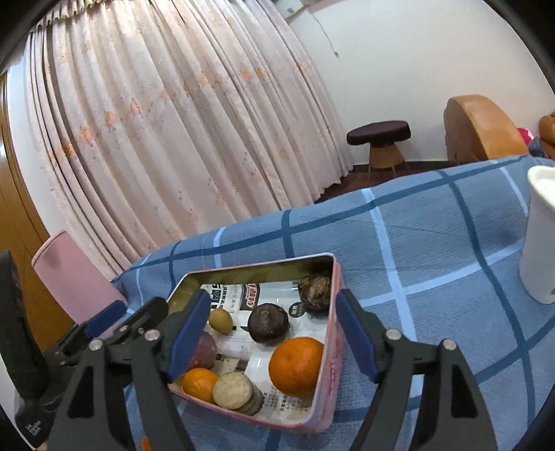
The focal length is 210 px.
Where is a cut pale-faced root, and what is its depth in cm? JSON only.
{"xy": [232, 389], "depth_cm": 12.9}
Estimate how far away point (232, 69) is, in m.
1.137
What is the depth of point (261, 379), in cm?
15.8
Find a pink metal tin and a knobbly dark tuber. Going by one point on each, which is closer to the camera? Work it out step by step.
Pink metal tin: pixel (329, 350), depth: about 11.7 cm
Knobbly dark tuber: pixel (315, 290), depth: about 18.6 cm
Depths: 11.7 < 18.6
Answer: pink metal tin
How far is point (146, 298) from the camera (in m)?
0.343
